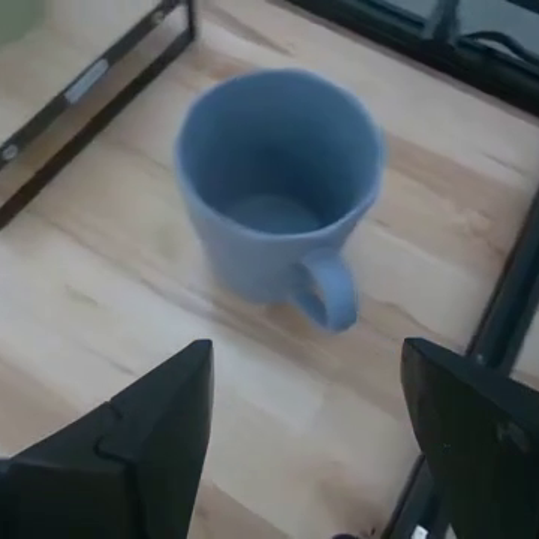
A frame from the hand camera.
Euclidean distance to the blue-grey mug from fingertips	17.5 centimeters
